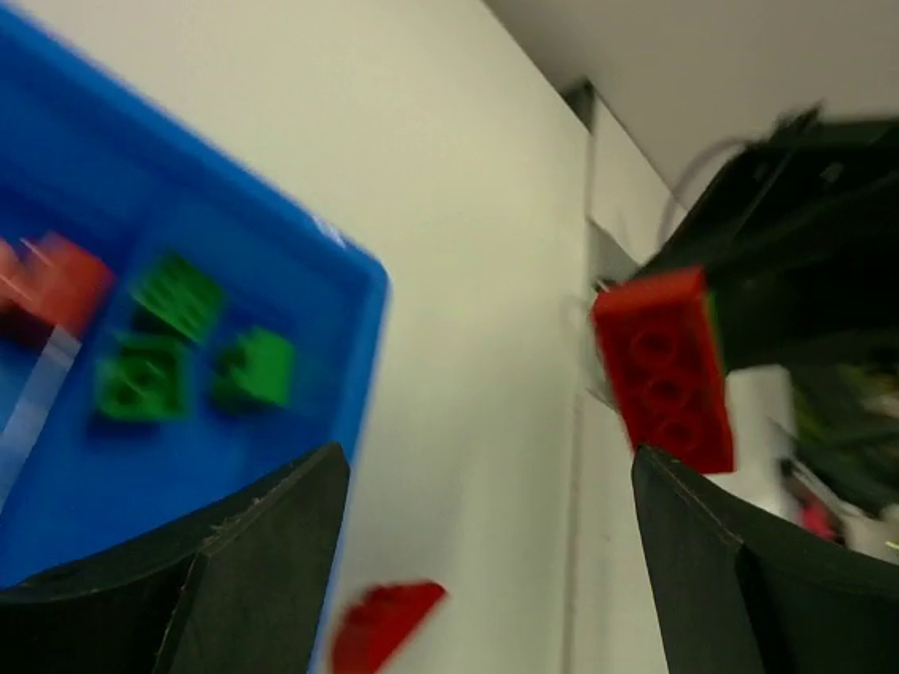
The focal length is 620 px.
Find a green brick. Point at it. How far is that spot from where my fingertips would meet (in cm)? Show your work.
Where the fingertips would meet: pixel (485, 459), depth ≈ 14.9 cm
Green brick: pixel (143, 382), depth ≈ 25.2 cm
Forward = object depth - fingertip depth = 25.2 - 14.9 = 10.3 cm
Right of the fingertips ≈ -14.5 cm
Down from the fingertips ≈ -1.8 cm
Distance = √(forward² + right² + down²) = √(10.3² + (-14.5)² + (-1.8)²) = 17.9 cm
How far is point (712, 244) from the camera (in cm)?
21.5
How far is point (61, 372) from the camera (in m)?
0.242
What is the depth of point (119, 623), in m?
0.065
